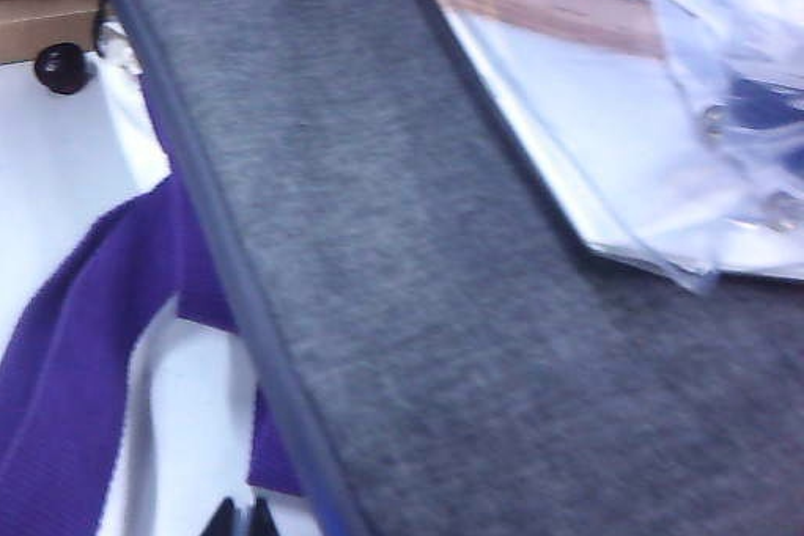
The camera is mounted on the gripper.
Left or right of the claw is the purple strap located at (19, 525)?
The answer is left.
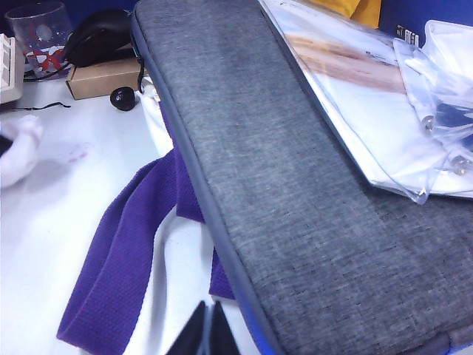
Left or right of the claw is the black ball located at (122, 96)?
The answer is left.
